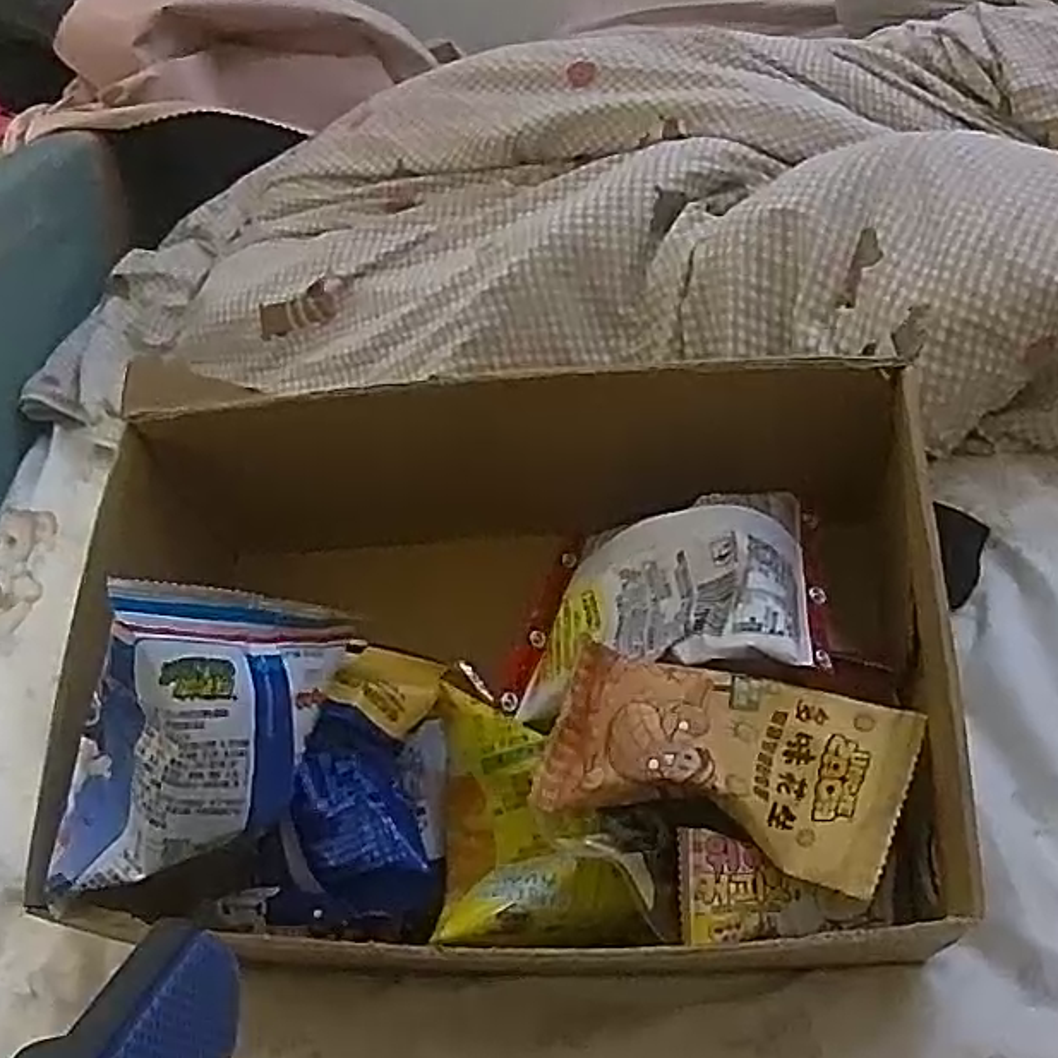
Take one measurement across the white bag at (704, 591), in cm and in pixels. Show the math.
Real size ~ 8.5 cm
Edge pixels: (556, 620), (803, 573)
Size in the image = sqrt((803 - 556)**2 + (620 - 573)**2) = 251 px
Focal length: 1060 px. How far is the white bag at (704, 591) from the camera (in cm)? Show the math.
Depth = focal length * real size / size in the image = 1060 * 8.5 / 251 = 35.9 cm
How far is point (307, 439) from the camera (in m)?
0.361
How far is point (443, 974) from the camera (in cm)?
33.9
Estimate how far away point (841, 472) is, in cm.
38.5
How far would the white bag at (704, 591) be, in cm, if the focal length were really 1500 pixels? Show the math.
Depth = focal length * real size / size in the image = 1500 * 8.5 / 251 = 50.8 cm
